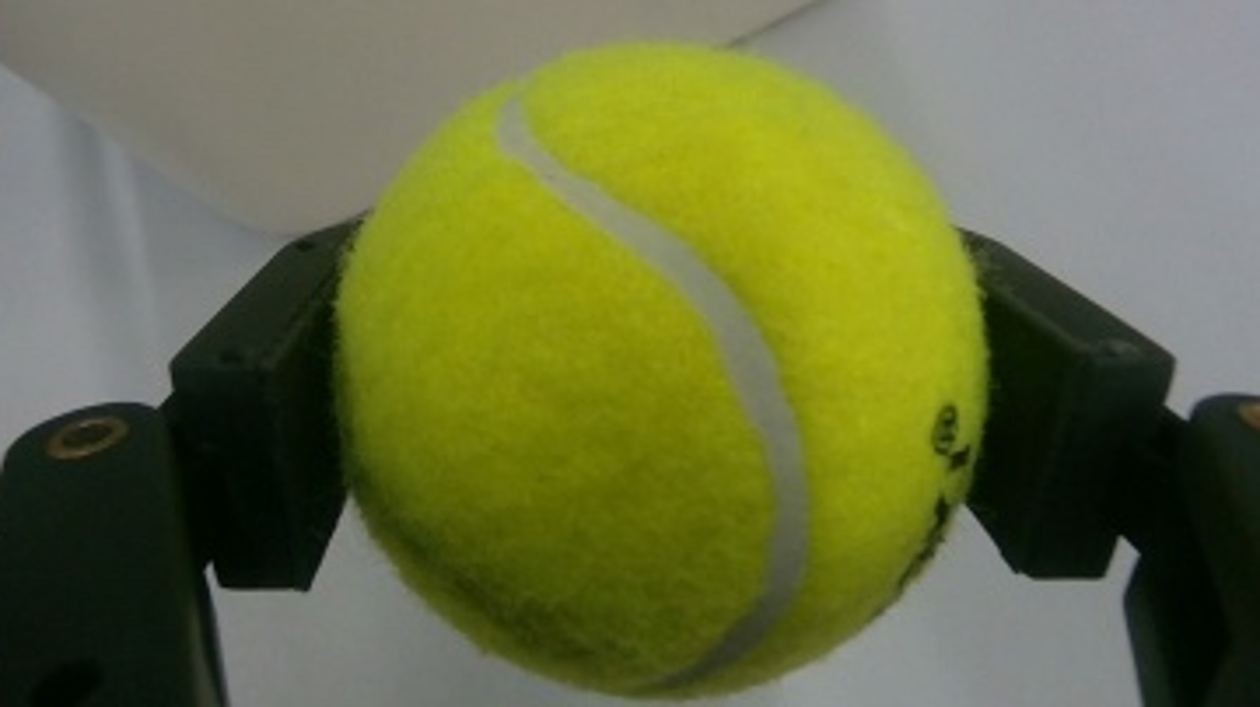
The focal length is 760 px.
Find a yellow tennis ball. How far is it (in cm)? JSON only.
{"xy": [659, 386], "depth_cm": 6.1}
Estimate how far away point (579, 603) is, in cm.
6.5
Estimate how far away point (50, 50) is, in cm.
14.8
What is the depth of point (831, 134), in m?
0.069
